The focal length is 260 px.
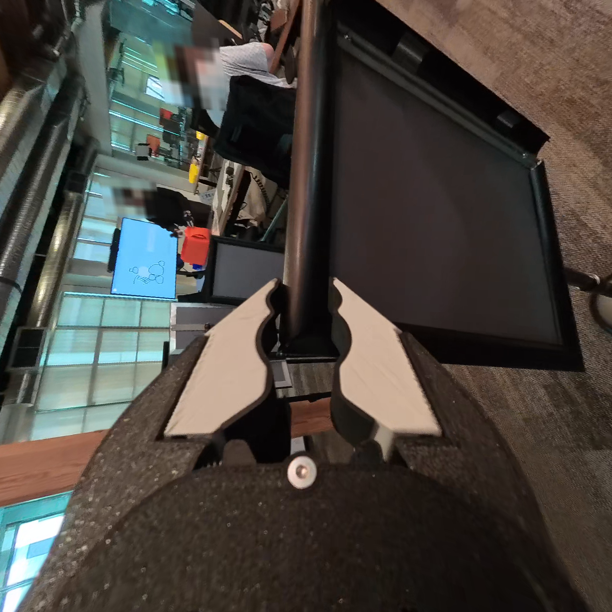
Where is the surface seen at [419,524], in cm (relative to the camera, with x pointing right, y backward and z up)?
(2.0, -4.5, -3.8)

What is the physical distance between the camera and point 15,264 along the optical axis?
3175mm

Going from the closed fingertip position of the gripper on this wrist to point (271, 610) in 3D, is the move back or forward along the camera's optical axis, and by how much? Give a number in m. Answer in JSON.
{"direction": "back", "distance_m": 0.116}

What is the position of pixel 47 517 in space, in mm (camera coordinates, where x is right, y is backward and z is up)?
(-3774, -3751, -3094)

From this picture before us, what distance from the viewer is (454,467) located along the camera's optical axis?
0.056 meters

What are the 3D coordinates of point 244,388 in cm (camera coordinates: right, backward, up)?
(-1.8, -7.3, -2.3)

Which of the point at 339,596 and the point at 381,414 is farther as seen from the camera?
the point at 381,414

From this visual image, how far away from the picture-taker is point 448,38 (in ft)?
4.557

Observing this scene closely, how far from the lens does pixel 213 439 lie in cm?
6.2

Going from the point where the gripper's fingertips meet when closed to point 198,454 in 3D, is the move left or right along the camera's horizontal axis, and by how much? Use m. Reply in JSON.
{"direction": "left", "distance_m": 0.024}

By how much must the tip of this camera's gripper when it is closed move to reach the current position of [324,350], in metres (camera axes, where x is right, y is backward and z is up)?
(0.010, 0.014, -0.039)

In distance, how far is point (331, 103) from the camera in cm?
15.8

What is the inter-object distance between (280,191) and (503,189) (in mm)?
3085

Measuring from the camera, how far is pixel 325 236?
0.471 feet

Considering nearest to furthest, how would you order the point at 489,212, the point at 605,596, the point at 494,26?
the point at 489,212 < the point at 605,596 < the point at 494,26

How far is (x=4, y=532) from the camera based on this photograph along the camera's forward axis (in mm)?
3433

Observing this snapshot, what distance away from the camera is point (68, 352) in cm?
477.8

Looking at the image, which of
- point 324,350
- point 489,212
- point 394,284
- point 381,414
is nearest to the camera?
point 381,414

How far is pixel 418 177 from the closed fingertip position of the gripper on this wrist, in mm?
123

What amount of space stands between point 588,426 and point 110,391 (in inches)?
243.60

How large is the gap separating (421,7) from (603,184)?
1.584 meters

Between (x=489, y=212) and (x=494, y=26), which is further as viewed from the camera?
(x=494, y=26)

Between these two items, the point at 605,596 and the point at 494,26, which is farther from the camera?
the point at 494,26

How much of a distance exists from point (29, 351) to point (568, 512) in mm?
5813

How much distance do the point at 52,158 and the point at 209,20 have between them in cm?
405.9

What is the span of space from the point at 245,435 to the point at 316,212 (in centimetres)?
11.4

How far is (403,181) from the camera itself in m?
0.185
